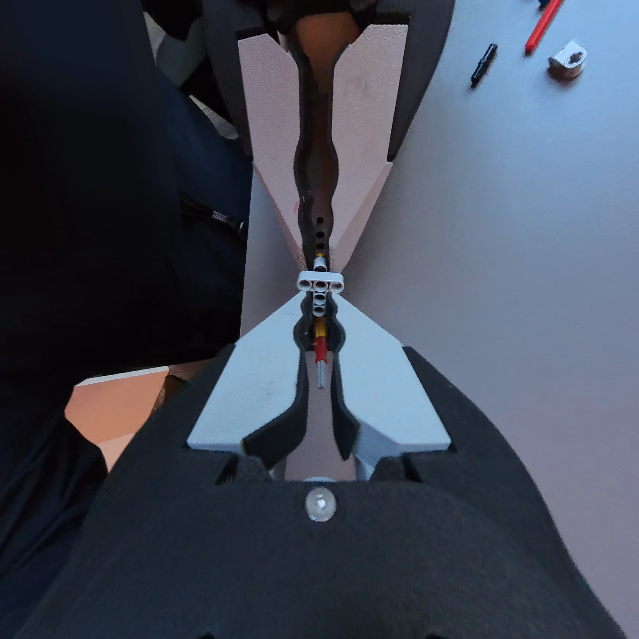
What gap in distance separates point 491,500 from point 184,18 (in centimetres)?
50.5

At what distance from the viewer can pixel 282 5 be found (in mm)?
96

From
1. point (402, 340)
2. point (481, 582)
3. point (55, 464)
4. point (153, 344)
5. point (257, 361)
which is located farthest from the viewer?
point (153, 344)

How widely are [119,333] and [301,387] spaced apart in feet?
1.010

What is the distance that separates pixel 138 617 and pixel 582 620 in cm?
6.5

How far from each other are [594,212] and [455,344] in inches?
3.55

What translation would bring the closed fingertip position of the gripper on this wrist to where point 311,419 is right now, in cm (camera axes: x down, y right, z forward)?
(10.6, -0.7, 9.5)

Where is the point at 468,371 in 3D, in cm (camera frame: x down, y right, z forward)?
(3.2, 9.1, 16.4)

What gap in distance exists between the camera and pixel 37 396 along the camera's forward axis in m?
0.247

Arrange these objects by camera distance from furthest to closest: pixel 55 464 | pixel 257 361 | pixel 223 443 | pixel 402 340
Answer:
pixel 55 464 → pixel 402 340 → pixel 257 361 → pixel 223 443

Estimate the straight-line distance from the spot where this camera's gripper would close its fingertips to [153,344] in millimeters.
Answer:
295

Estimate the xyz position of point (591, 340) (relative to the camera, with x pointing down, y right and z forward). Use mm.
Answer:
(10, 132, 130)

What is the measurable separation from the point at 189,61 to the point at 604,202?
48.7 centimetres

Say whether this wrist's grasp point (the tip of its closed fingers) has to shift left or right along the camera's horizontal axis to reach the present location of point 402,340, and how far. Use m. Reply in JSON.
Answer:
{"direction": "right", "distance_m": 0.059}

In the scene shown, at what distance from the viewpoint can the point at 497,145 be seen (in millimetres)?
149

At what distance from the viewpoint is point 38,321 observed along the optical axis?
0.767ft

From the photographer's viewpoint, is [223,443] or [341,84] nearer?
[223,443]

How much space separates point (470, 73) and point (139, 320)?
0.362 meters

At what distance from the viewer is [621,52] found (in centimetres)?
11.9

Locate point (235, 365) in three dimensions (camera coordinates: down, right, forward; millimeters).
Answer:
(15, -27, 86)

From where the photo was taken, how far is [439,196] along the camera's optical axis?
16.9 centimetres

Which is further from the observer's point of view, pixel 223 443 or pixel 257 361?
pixel 257 361

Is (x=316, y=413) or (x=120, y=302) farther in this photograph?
(x=120, y=302)

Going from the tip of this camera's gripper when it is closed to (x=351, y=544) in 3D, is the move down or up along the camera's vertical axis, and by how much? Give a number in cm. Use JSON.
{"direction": "down", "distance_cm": 5.2}

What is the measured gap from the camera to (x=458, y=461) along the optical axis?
0.061m

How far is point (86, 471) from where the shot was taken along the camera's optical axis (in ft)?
0.821

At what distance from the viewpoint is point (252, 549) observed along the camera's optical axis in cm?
4.4
